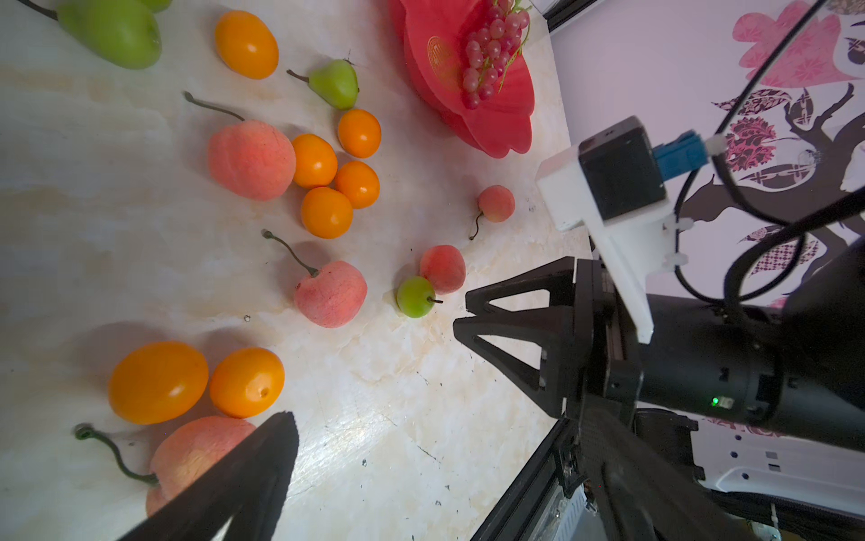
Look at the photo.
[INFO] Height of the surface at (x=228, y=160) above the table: 31 mm.
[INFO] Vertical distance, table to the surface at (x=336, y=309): 38 mm.
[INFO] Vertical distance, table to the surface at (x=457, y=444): 0 mm.
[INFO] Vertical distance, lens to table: 203 mm.
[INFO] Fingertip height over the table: 131 mm.
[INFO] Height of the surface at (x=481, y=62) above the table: 27 mm.
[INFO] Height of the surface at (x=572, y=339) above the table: 144 mm.
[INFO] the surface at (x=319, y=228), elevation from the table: 22 mm.
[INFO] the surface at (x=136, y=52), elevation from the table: 20 mm.
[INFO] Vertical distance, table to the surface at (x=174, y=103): 0 mm.
